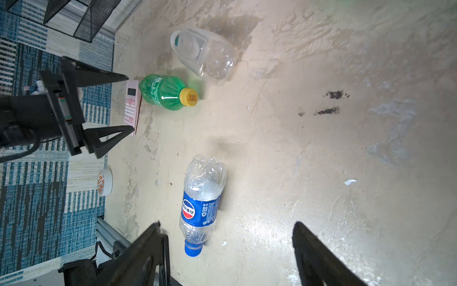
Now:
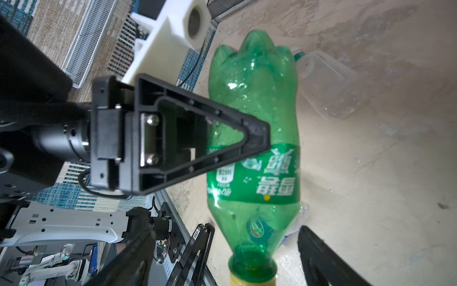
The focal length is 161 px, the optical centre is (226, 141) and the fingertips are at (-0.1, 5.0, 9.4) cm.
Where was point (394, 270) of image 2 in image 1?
[291, 179]
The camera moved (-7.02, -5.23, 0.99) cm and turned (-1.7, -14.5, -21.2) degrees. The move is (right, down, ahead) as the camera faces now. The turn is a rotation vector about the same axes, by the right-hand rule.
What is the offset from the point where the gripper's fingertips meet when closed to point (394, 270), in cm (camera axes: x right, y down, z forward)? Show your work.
Same point in image 1: (291, 179)
Lens distortion: small
With the camera's turn undone = (291, 179) rotated by (1.7, 14.5, 21.2) degrees = (322, 210)
Parallax in x = 322 - 394 = -72 px
Pixels from centre = 322 - 226 = 96 px
Depth = (focal length * move right - pixels from centre * move ahead) / parallax = (161 * (-7.02) - 96 * 0.99) / (-72) = (-1130.22 - 95.04) / (-72) = -1225.26 / (-72) = 17.0 cm
Right of the camera ~ 18.0 cm
Down from the camera ~ 12.9 cm
Offset = (right, down, depth) - fingertips = (18.0, 12.9, 17.0) - (-0.1, 5.0, 9.4) = (18.1, 7.9, 7.6) cm
Between the fingers? no
